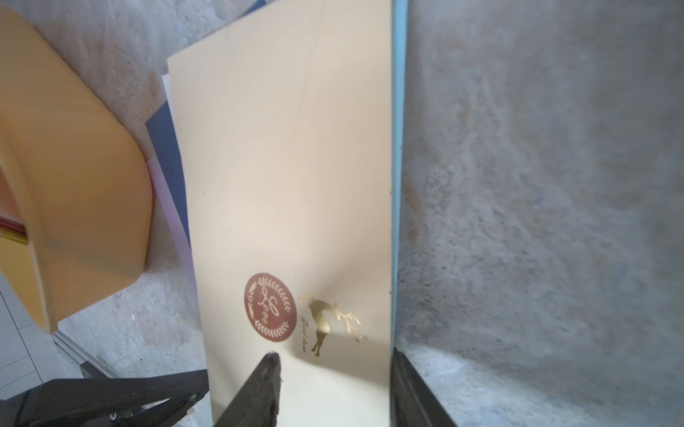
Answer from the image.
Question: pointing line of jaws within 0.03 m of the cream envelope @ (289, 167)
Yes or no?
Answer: no

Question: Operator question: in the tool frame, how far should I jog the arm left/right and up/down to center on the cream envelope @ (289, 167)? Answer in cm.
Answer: left: 1.8 cm / up: 6.5 cm

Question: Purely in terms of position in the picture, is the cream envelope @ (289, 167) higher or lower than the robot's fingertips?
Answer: higher

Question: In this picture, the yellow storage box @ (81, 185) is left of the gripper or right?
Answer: left

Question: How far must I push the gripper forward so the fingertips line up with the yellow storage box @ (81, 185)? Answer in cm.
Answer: 7.4 cm

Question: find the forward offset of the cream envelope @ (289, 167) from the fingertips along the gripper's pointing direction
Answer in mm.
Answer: 32 mm

